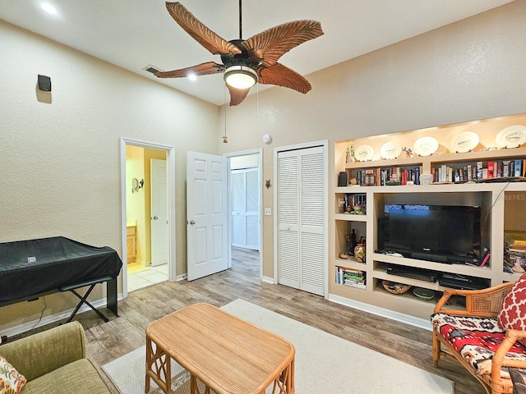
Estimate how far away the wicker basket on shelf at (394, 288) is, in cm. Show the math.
Endpoints: (381, 282), (410, 288)
Actual size ~ 34.9 cm
Size in the image = sqrt((410 - 381)**2 + (288 - 282)**2) = 30 px
Focal length ~ 230 px
Depth = focal length * actual size / size in the image = 230 * 34.9 / 30 = 267.6 cm
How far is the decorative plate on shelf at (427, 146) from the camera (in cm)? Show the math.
Endpoints: (413, 146), (438, 146)
Actual size ~ 28.4 cm
Size in the image = 438 - 413 = 25 px
Depth = focal length * actual size / size in the image = 230 * 28.4 / 25 = 261.3 cm
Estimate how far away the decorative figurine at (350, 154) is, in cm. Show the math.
Endpoints: (350, 143), (350, 163)
Actual size ~ 26.9 cm
Size in the image = 163 - 143 = 20 px
Depth = focal length * actual size / size in the image = 230 * 26.9 / 20 = 309.4 cm
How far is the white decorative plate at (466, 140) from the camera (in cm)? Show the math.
Endpoints: (450, 142), (479, 142)
Actual size ~ 30.1 cm
Size in the image = 479 - 450 = 29 px
Depth = focal length * actual size / size in the image = 230 * 30.1 / 29 = 238.7 cm
